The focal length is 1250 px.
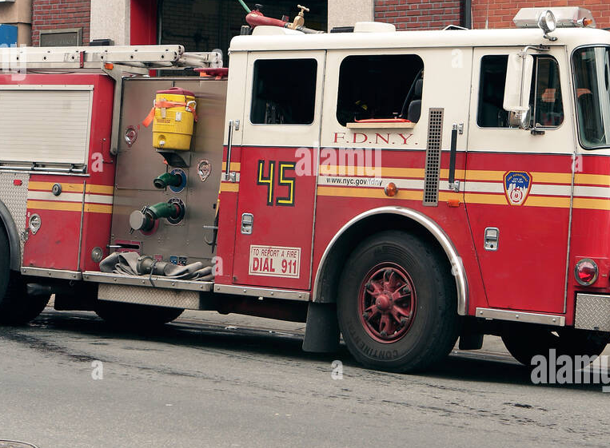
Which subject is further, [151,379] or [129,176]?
[129,176]

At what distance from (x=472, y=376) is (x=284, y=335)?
356cm

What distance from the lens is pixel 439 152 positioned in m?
9.90

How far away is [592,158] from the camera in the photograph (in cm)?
913

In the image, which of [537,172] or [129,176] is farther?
[129,176]

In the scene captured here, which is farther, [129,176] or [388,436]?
[129,176]

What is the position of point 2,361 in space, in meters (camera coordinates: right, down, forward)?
(-2.52, 1.15, 10.54)

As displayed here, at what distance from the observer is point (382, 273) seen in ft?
33.6

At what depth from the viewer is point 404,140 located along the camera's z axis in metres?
10.1

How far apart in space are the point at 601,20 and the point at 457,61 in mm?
6041

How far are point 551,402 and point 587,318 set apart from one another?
68 cm

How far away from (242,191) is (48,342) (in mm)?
2509

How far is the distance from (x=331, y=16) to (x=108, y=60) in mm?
5803

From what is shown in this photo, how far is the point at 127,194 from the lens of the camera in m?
12.2

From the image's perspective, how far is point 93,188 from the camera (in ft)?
39.9

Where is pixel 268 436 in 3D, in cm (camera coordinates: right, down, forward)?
(-22, 129, 760)

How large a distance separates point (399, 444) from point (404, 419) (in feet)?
2.64

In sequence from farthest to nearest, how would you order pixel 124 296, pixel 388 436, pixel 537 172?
pixel 124 296 > pixel 537 172 > pixel 388 436

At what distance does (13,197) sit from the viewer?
12.7 meters

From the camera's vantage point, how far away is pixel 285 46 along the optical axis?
427 inches

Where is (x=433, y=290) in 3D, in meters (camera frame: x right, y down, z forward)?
(1.01, 0.52, 9.80)

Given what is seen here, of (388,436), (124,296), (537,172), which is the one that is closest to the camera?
(388,436)

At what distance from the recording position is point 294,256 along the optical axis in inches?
422
